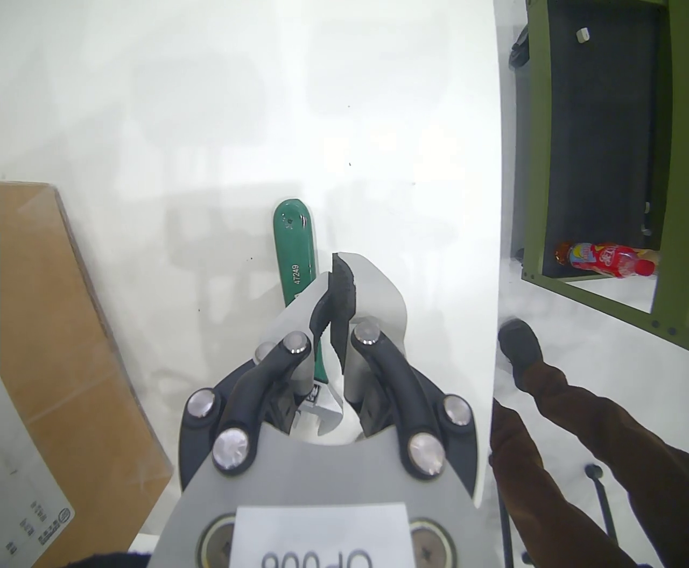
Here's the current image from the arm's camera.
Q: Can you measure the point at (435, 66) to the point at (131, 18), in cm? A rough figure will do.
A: Straight line: 16 centimetres.
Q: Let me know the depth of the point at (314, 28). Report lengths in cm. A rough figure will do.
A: Close to 12 centimetres.
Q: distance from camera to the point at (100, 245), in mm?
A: Somewhere near 155 millimetres.
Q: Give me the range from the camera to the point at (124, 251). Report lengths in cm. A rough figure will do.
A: The camera is 16 centimetres from the point at (124, 251).
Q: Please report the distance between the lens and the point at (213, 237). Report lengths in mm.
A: Maybe 149 millimetres.
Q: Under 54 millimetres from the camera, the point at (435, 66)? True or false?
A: False.
